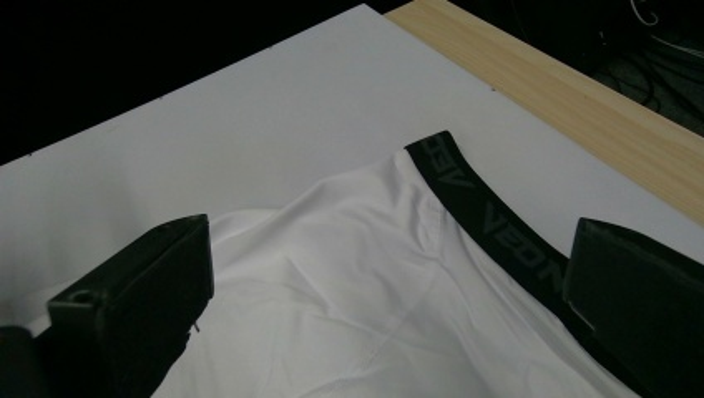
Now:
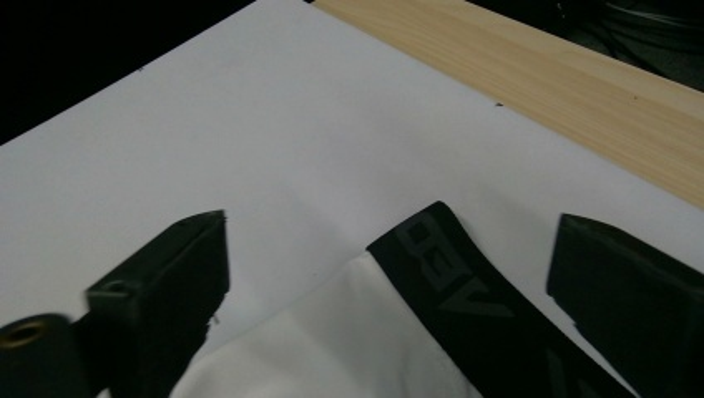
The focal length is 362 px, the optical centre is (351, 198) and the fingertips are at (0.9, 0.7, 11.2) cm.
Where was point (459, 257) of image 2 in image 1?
[452, 159]
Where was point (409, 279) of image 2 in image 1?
[424, 164]
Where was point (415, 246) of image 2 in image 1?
[430, 149]
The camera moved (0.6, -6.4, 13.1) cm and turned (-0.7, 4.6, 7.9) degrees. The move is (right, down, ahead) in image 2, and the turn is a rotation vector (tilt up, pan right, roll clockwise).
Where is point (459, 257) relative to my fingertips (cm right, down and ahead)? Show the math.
In image 1: (452, 159)
Lens distortion: small
Without the rotation = (452, 159) rotated by (0.7, -4.6, -7.9) degrees = (415, 144)
Parallax in y = 144 − 257 = -113 px
Pixels from centre = 144 − 198 = -54 px
Depth = (focal length × move down − pixels from centre × move ahead) / parallax = (362 × (-6.4) − (-54) × 13.1) / (-113) = (-2316.8 − (-707.4)) / (-113) = -1609.4 / (-113) = 14.2 cm
Right of the camera = (x − centre x) × depth / focal length = (459 − 351) × 14.2 / 362 = 4.2 cm
Down from the camera = (y − centre y) × depth / focal length = (257 − 198) × 14.2 / 362 = 2.3 cm
Offset = (right, down, depth) − fingertips = (4.2, 2.3, 14.2) − (0.9, 0.7, 11.2) = (3.3, 1.6, 3.0) cm
Would closing now pinch that exact spot? no
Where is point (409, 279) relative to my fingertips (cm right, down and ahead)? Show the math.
In image 1: (424, 164)
Lens distortion: small
Without the rotation = (424, 164) rotated by (0.7, -4.6, -7.9) degrees = (389, 152)
Parallax in y = 152 − 279 = -127 px
Pixels from centre = 152 − 198 = -46 px
Depth = (focal length × move down − pixels from centre × move ahead) / parallax = (362 × (-6.4) − (-46) × 13.1) / (-127) = (-2316.8 − (-602.6)) / (-127) = -1714.2 / (-127) = 13.5 cm
Right of the camera = (x − centre x) × depth / focal length = (409 − 351) × 13.5 / 362 = 2.2 cm
Down from the camera = (y − centre y) × depth / focal length = (279 − 198) × 13.5 / 362 = 3.0 cm
Offset = (right, down, depth) − fingertips = (2.2, 3.0, 13.5) − (0.9, 0.7, 11.2) = (1.3, 2.3, 2.3) cm
Would closing now pinch that exact spot? no
